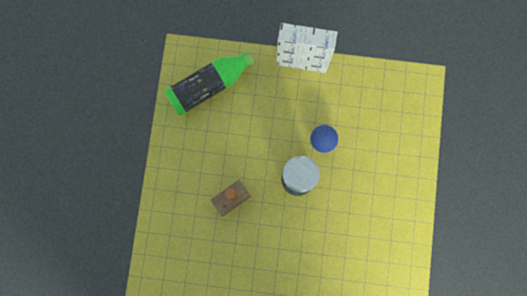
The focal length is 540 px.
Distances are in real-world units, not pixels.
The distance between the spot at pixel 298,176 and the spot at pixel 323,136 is 11.9 cm.
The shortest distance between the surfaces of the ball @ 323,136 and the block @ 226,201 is 15.6 cm.
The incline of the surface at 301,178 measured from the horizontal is 0 deg.
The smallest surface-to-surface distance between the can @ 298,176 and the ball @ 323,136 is 3.4 cm.
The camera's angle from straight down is 9 deg.
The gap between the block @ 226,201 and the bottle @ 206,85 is 17.3 cm.
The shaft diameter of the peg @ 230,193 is 2.0 cm.
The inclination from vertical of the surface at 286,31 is 90 deg.
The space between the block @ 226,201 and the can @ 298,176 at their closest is 6.6 cm.
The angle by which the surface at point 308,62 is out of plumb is 0 deg.
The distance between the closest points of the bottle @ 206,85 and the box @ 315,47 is 4.7 cm.
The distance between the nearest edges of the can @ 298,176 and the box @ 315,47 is 19.8 cm.
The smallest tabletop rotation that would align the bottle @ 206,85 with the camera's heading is 60 deg.
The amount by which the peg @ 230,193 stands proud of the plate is 6.6 cm.
